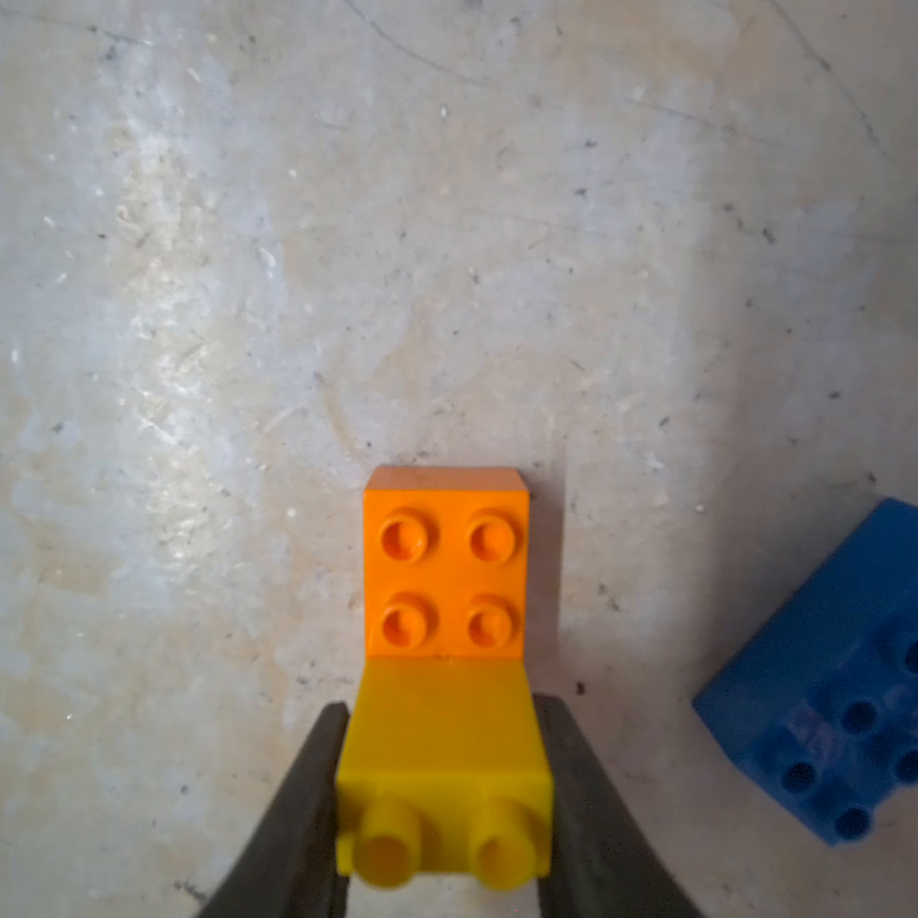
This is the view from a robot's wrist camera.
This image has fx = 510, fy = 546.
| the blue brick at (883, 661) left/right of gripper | right |
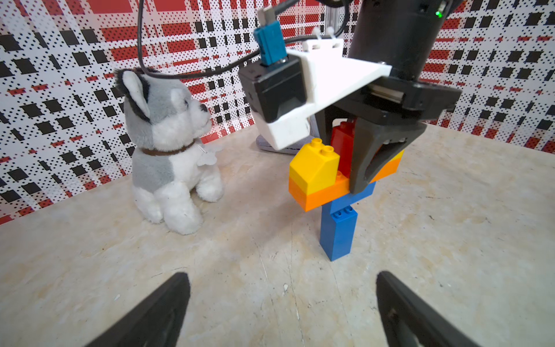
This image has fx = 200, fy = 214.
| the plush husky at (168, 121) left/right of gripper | left |
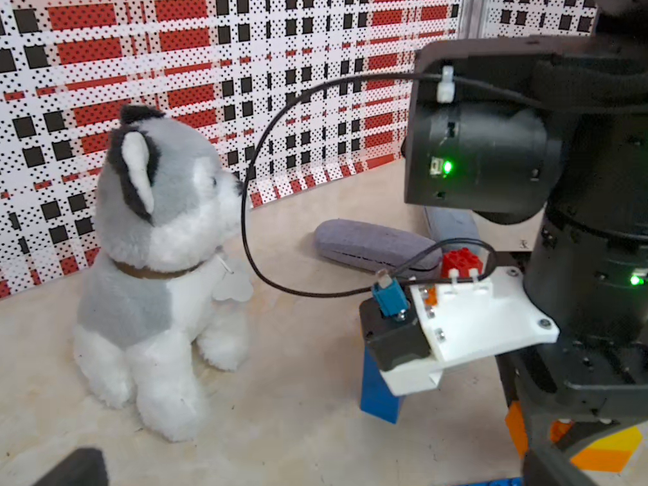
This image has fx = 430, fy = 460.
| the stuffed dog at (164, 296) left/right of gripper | left |
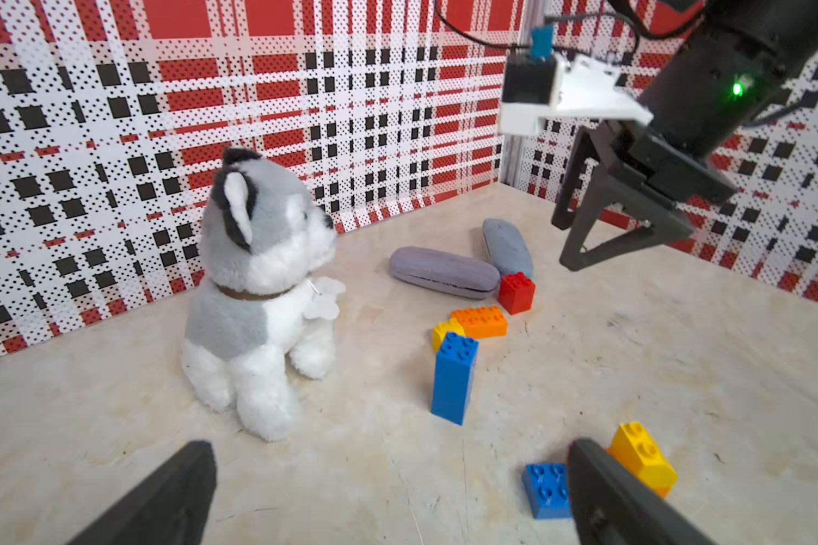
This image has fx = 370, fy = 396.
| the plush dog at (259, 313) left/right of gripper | left |
